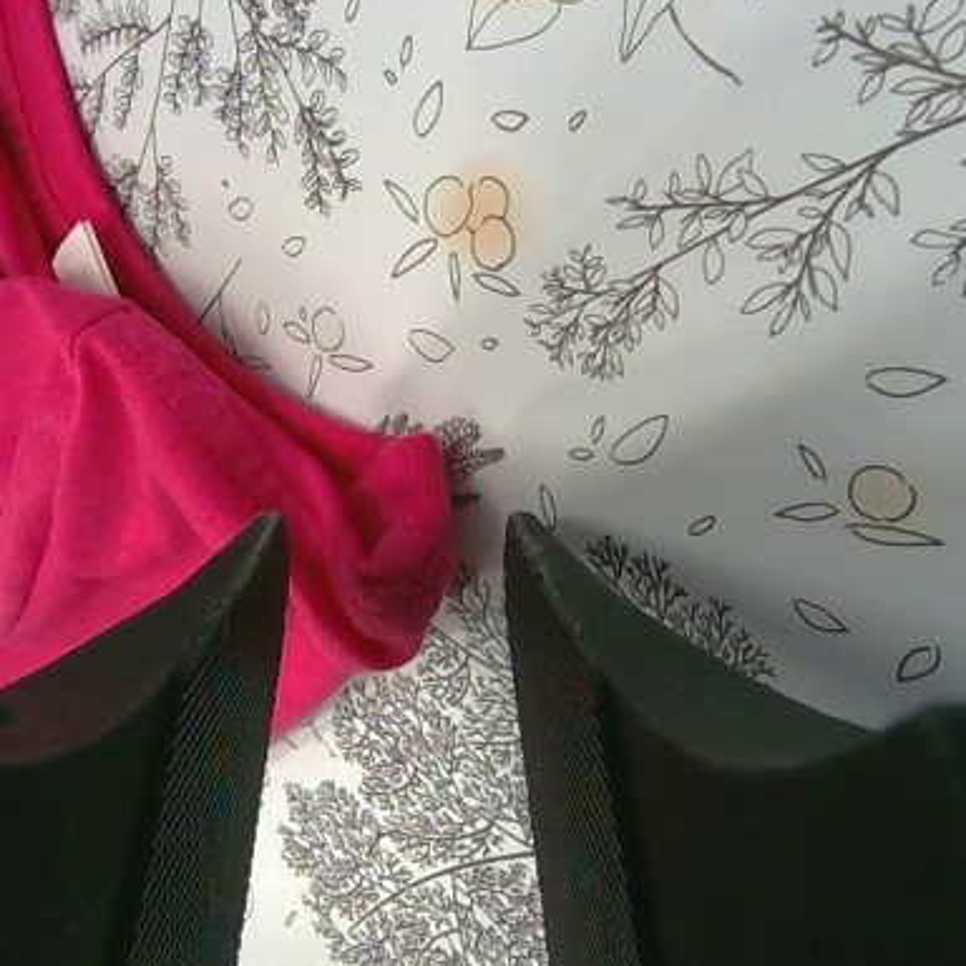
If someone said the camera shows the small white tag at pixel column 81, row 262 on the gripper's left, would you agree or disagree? agree
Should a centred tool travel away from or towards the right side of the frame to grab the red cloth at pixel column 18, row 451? away from
